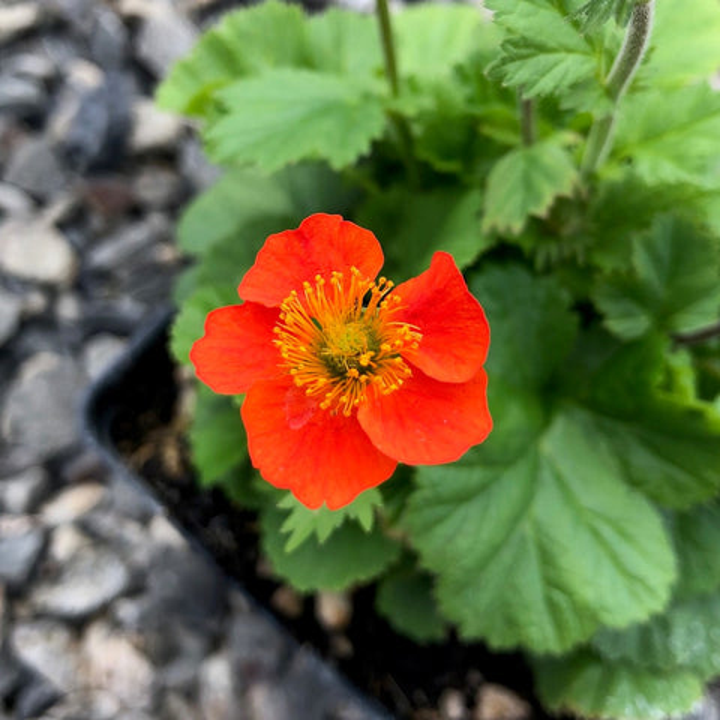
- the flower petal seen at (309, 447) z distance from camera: 13.2 cm
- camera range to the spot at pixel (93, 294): 26.7 cm
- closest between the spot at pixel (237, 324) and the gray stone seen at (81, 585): The spot at pixel (237, 324)
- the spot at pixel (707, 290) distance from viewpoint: 16.4 cm
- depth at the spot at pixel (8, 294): 26.3 cm
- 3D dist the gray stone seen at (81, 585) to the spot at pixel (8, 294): 7.1 cm
